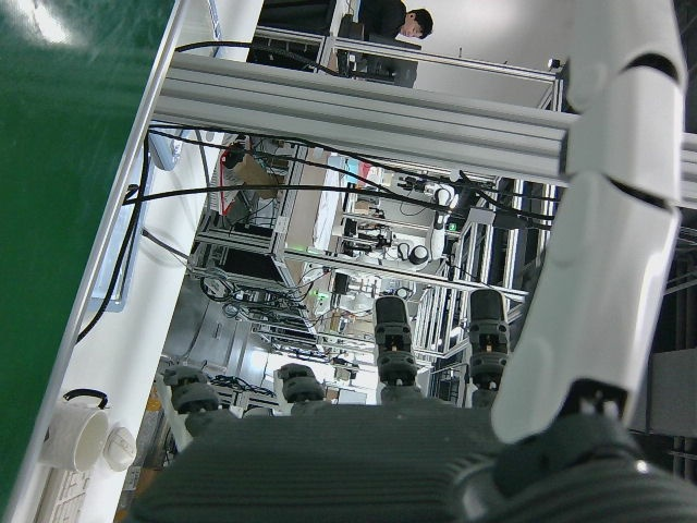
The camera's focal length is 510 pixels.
Using depth, how far is pixel (565, 436) from pixel (452, 416)? In cm, please. A rough figure will do. Tell me briefly. Answer: Estimated: 3 cm.
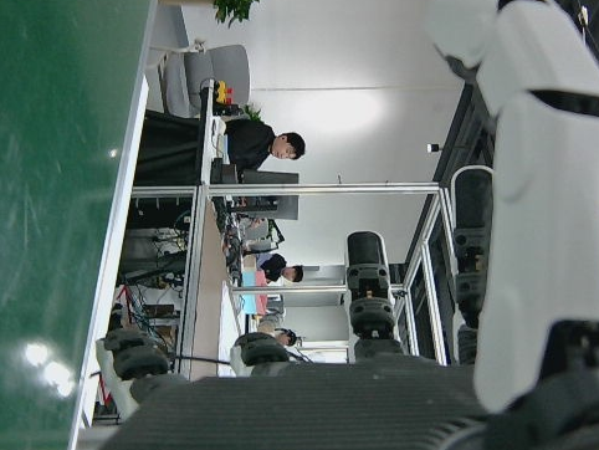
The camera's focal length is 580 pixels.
Using depth, how far is pixel (525, 369) from pixel (9, 67)? In cm, please. A rough figure will do. Tell me briefly. Answer: Estimated: 30 cm.
